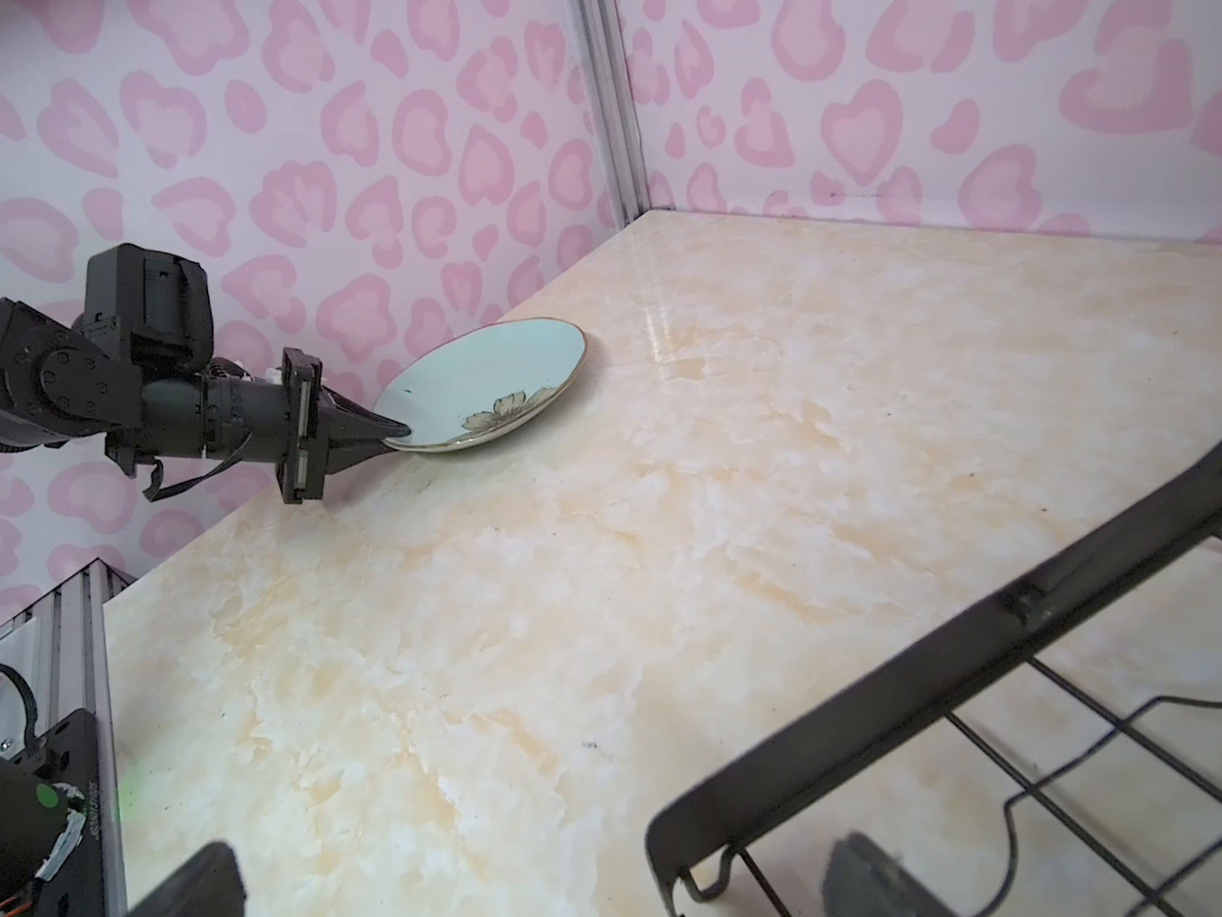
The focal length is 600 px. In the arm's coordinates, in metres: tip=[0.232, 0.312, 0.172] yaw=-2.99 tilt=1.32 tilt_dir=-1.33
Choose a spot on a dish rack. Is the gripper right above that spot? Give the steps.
Dish rack: pixel (1017, 600)
Spot straight below the gripper: below the image
Offset right in the image ~ 0.138 m
Offset up in the image ~ 0.094 m
Image right, in the arm's axes = (cos(yaw), sin(yaw)) = (cos(-2.99), sin(-2.99)) = (-0.989, -0.151)
Image up, in the arm's axes = (-sin(yaw), cos(yaw)) = (0.151, -0.989)
Move = offset right * image right + offset up * image up = 0.138 * (-0.989, -0.151) + 0.094 * (0.151, -0.989) = (-0.122, -0.114) m
Target = tip + move = (0.232, 0.312) + (-0.122, -0.114) = (0.110, 0.198) m
Distance to move = sqrt((-0.122)**2 + (-0.114)**2) = 0.167 m
Lined up (within 0.02 m)? 0.167 >= 0.02, so no
